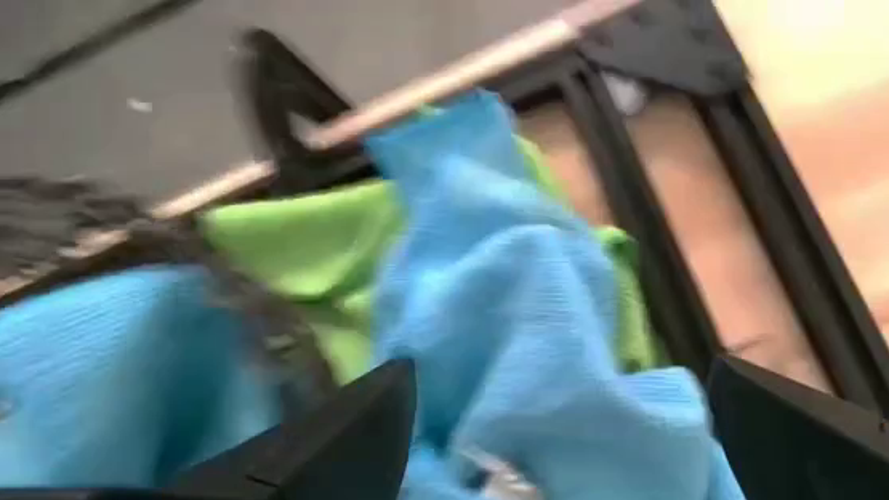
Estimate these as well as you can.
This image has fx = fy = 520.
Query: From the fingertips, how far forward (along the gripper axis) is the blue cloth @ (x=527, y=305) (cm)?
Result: Around 6 centimetres forward.
